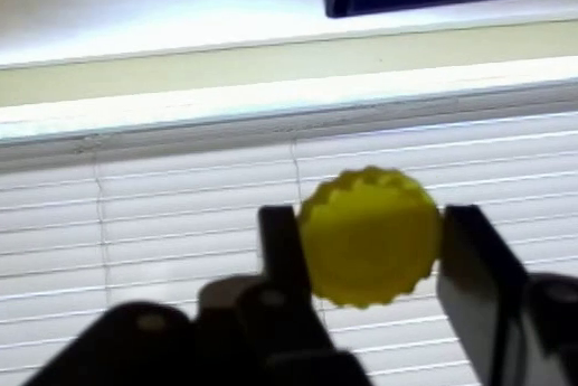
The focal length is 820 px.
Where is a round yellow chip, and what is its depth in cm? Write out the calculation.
Pixel: (368, 219)
Edges: (359, 171), (385, 303)
Apparent size = √((385 − 359)² + (303 − 171)²) = 135 px
True size ≈ 2.7 cm
Distance from the camera = focal length × true size / apparent size = 820 × 2.7 / 135 = 16.4 cm
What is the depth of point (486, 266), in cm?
13.8
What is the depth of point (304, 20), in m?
0.776
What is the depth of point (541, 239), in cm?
78.6
